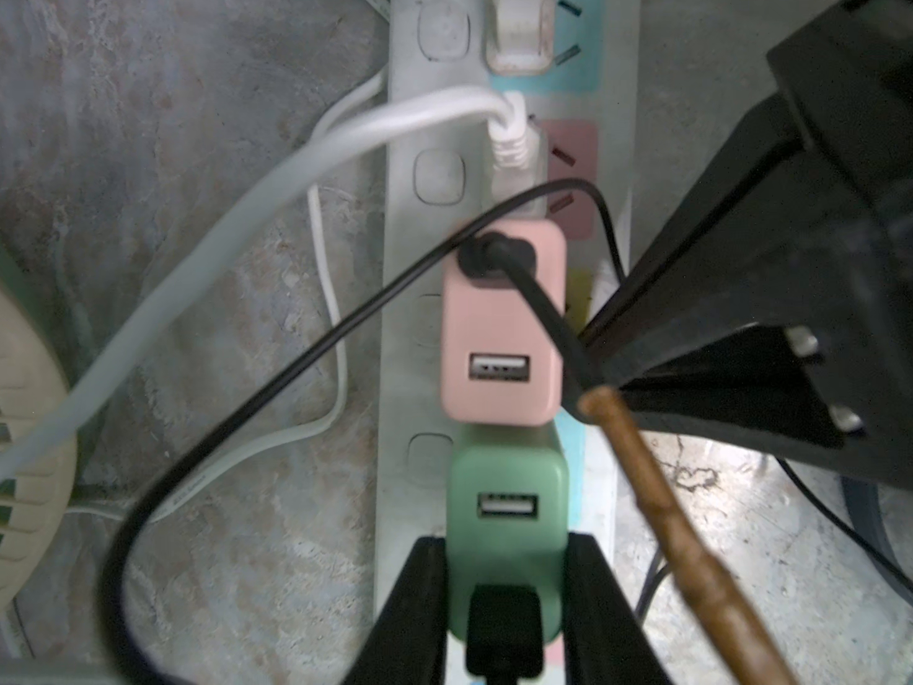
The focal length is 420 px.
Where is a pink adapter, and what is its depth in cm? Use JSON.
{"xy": [502, 327], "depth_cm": 8.3}
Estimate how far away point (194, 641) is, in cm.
17.1
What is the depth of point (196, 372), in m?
0.166
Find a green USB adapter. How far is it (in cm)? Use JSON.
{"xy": [505, 507], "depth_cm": 7.8}
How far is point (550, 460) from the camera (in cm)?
7.6
